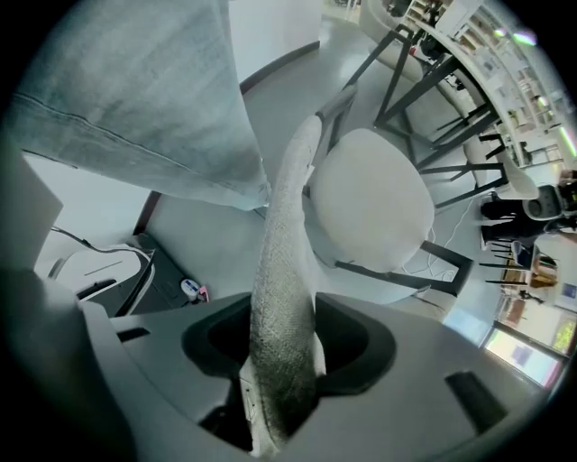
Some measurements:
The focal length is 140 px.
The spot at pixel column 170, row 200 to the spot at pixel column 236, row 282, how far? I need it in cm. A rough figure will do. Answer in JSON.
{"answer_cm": 74}
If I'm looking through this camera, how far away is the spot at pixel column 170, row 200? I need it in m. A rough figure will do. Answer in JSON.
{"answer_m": 0.78}
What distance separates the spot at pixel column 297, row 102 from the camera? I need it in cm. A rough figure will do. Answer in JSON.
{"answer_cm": 77}
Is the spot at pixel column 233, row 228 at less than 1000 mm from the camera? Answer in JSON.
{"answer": true}
